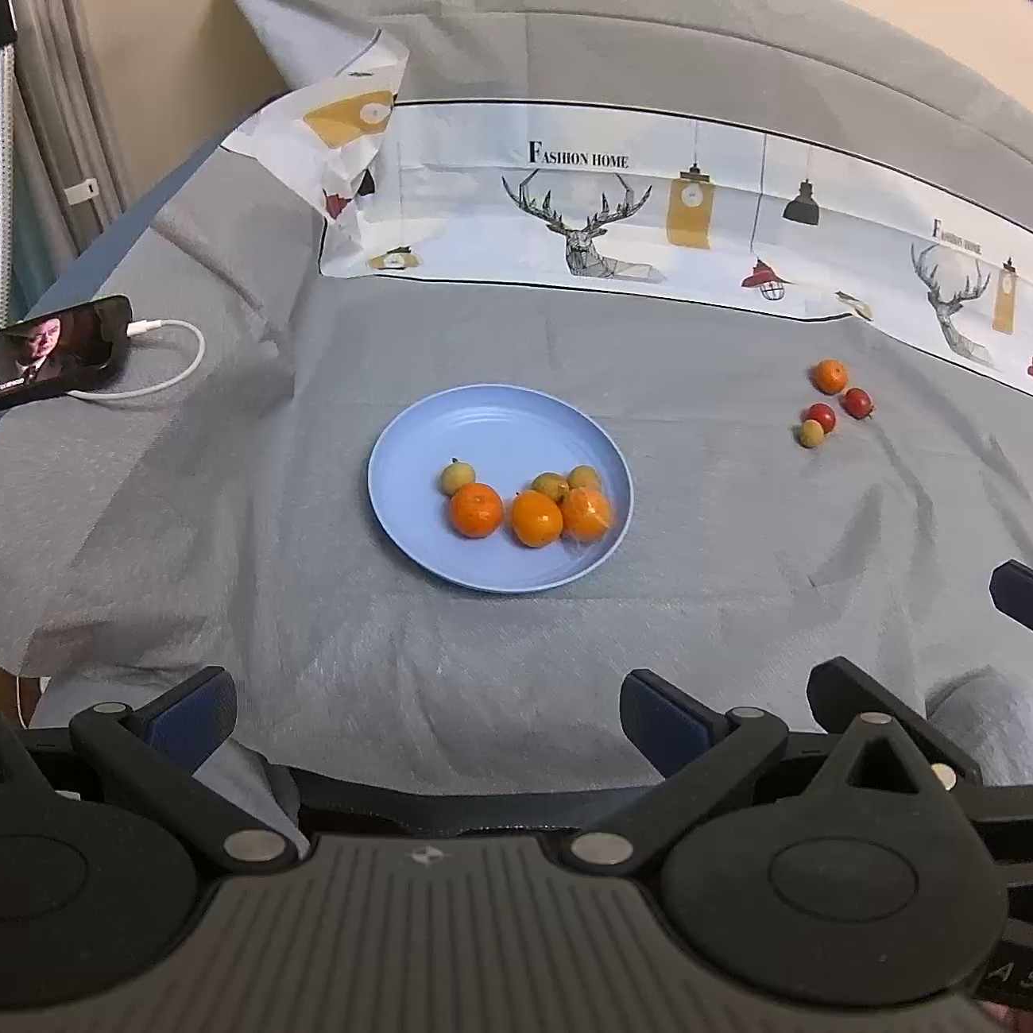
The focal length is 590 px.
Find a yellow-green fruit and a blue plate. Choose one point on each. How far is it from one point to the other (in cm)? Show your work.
Yellow-green fruit: at (455, 475), depth ≈ 43.0 cm
Blue plate: at (517, 435), depth ≈ 47.3 cm
Gap in the image plane ≈ 6.4 cm
Depth gap = 47.3 - 43.0 = 4.3 cm
Total distance = √(gap in the image plane² + depth gap²) = √(6.4² + 4.3²) = 7.7 cm
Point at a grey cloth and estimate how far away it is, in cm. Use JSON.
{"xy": [172, 532], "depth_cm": 32.3}
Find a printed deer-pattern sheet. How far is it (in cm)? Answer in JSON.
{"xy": [464, 191], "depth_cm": 66.5}
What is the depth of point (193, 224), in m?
0.379
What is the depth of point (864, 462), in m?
0.467
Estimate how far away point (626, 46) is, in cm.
50.0
